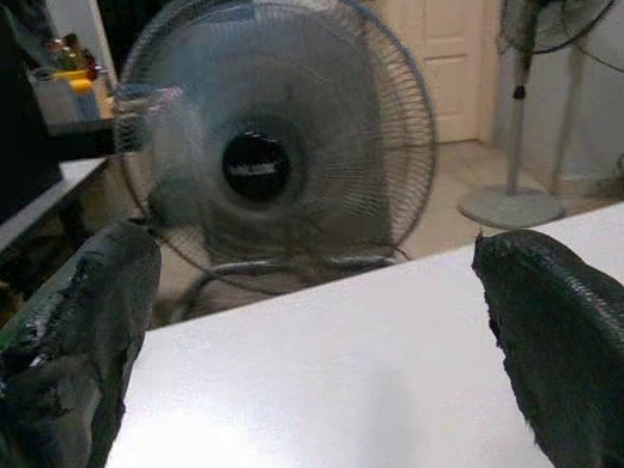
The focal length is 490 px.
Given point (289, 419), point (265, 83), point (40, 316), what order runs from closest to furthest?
point (40, 316) → point (289, 419) → point (265, 83)

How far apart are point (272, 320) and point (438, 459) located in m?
0.131

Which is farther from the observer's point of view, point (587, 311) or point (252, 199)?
point (252, 199)

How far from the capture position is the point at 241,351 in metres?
0.275

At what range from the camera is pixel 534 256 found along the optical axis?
0.083 m

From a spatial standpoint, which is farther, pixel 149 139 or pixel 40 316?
pixel 149 139

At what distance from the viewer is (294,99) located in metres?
0.583

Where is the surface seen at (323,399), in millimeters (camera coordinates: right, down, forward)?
(5, 79, 234)

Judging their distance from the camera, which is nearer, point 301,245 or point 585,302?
point 585,302

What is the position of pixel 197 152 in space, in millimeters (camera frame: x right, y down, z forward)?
(-152, -107, 625)

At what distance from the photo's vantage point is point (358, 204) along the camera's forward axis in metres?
0.641

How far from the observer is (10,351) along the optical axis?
57 mm

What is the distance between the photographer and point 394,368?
0.245 meters

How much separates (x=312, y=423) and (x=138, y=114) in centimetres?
53.8

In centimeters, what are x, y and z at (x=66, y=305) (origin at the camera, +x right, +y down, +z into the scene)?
(-3.4, 1.0, 6.4)

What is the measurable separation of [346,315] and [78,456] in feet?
0.769

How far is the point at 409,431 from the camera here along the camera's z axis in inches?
8.28

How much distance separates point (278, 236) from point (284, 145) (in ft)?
0.506

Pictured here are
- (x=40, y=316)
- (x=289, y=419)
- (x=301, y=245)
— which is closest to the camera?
(x=40, y=316)

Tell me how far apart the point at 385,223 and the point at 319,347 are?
395 mm

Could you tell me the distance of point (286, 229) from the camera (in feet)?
2.243

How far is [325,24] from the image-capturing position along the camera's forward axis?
0.560m

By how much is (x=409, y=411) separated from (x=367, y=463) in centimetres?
3.2
